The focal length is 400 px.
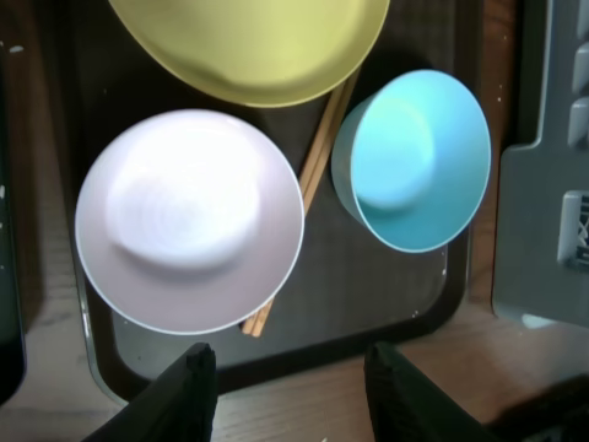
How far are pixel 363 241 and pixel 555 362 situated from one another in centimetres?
31.3

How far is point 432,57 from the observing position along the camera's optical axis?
12.24 inches

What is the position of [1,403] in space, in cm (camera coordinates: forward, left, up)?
(19.0, 14.3, -8.9)

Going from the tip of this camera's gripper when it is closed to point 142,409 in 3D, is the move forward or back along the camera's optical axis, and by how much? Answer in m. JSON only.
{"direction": "back", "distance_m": 0.032}

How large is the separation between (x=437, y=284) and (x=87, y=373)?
0.280 m

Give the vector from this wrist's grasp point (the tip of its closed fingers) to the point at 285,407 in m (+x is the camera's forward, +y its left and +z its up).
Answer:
(0.214, 0.005, -0.111)

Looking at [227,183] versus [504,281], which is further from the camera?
[504,281]

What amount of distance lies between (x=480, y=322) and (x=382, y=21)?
289mm

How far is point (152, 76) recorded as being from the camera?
0.755ft

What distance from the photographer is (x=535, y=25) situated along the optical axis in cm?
32.3

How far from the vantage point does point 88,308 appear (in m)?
0.229

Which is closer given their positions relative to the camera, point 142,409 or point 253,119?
point 142,409

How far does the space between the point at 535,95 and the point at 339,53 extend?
0.586ft

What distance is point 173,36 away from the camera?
0.228m

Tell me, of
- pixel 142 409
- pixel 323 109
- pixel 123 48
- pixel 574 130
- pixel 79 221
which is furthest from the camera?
pixel 574 130

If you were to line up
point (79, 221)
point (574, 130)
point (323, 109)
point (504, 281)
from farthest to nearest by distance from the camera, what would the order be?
point (504, 281) > point (574, 130) > point (323, 109) > point (79, 221)

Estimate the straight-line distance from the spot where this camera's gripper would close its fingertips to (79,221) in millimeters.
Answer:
137

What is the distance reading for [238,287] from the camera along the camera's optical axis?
0.247 meters

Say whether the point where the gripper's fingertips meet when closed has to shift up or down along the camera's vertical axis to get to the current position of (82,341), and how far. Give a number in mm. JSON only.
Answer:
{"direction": "down", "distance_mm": 40}

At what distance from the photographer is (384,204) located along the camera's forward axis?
12.26 inches

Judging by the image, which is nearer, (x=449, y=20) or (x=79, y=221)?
(x=79, y=221)

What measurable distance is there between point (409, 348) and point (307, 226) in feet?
0.510

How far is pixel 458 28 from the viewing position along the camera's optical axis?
316 millimetres

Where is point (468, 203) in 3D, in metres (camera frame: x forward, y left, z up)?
(0.291, -0.126, 0.013)

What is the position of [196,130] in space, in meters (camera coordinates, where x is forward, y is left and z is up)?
(0.219, 0.054, 0.050)

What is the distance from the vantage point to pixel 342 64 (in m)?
0.264

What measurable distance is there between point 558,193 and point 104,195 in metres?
0.333
